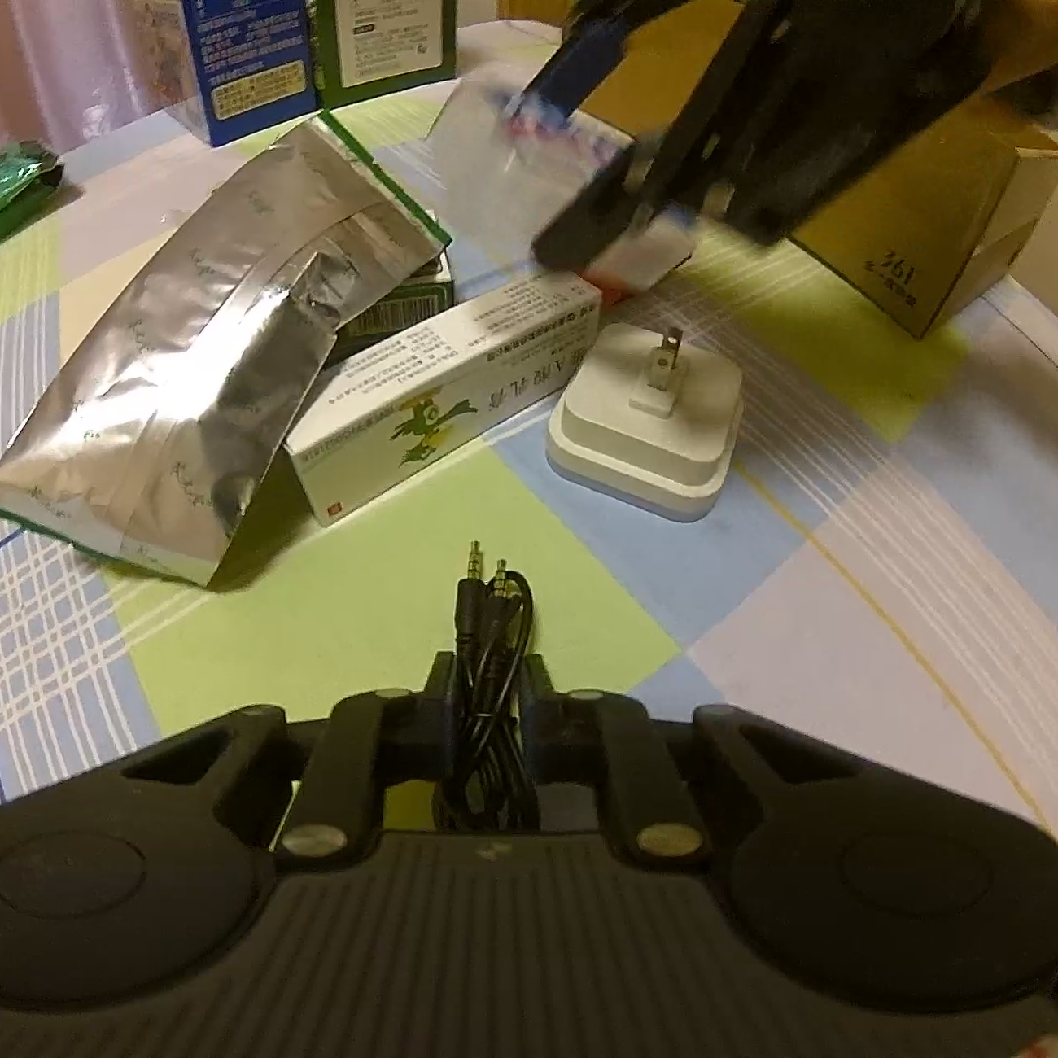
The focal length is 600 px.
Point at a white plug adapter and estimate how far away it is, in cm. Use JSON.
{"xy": [650, 419], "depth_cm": 18.5}
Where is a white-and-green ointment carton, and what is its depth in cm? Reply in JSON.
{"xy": [446, 391], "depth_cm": 18.5}
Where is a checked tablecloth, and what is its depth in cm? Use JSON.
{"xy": [864, 570], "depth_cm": 18.4}
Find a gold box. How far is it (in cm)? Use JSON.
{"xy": [939, 237], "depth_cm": 21.9}
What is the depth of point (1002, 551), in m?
0.189
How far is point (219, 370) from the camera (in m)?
0.157
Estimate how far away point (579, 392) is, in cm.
19.0
